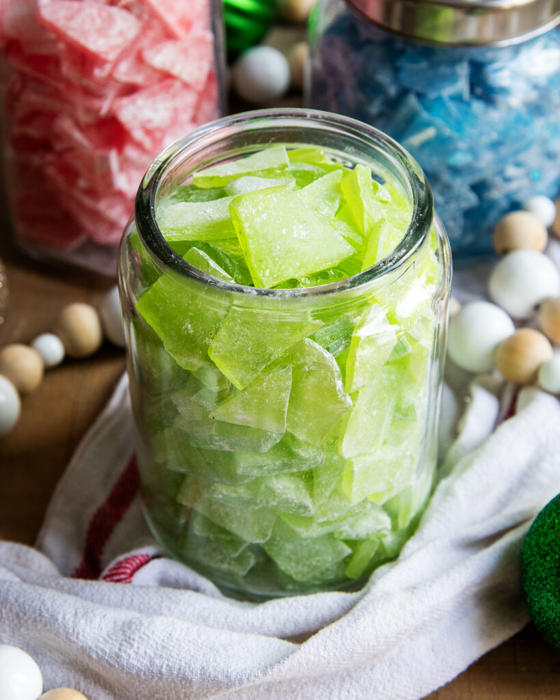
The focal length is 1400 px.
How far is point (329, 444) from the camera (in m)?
0.335
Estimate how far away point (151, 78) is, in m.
0.440
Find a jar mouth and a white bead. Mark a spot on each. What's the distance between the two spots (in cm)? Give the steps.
Jar mouth: pixel (262, 140), depth ≈ 37.7 cm
White bead: pixel (477, 335), depth ≈ 42.3 cm
Difference across the image ≈ 8.3 cm
Depth difference = 42.3 − 37.7 = 4.6 cm
Total distance = √(difference across the image² + depth difference²) = √(8.3² + 4.6²) = 9.5 cm
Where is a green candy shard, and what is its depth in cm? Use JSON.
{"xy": [284, 235], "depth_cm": 32.6}
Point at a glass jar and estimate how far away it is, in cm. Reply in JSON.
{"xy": [290, 383], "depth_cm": 32.3}
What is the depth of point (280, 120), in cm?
37.0
